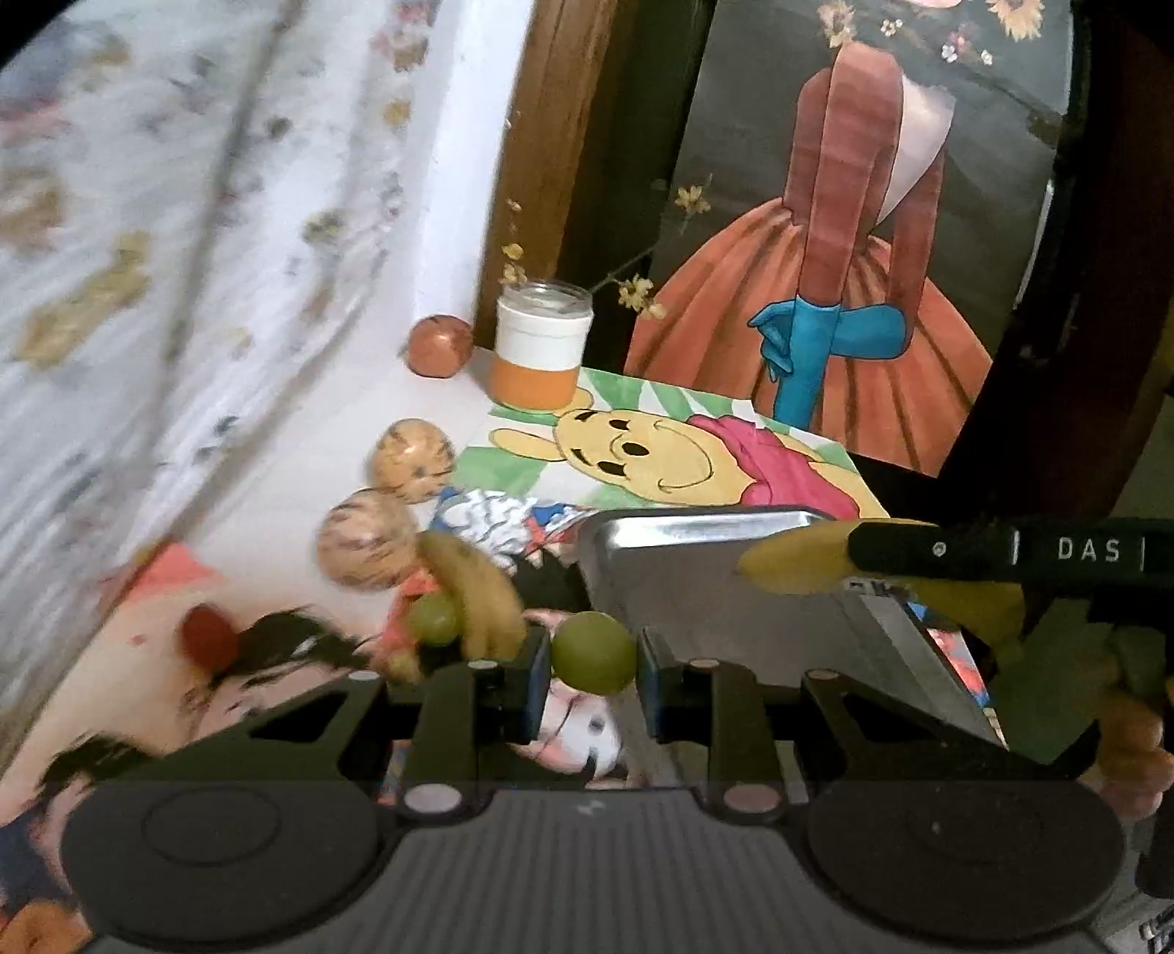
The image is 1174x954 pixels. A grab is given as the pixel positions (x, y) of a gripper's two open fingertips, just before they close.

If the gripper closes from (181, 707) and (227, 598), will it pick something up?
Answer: Yes

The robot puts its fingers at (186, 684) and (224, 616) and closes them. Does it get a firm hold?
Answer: Yes

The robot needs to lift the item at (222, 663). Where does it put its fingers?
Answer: [[164, 670], [260, 632]]

